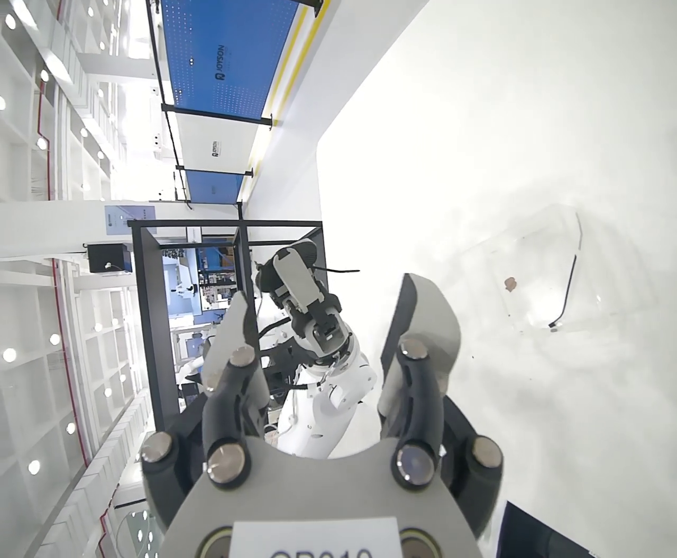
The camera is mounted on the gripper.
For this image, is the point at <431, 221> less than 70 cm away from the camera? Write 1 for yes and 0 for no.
1
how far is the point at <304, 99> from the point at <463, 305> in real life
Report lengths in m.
2.415 m
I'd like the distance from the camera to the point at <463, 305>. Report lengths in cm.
30.2 cm
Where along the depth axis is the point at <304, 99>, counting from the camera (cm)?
208.7 cm
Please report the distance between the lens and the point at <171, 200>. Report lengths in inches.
155.7 in
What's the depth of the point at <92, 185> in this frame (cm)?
349.2 cm
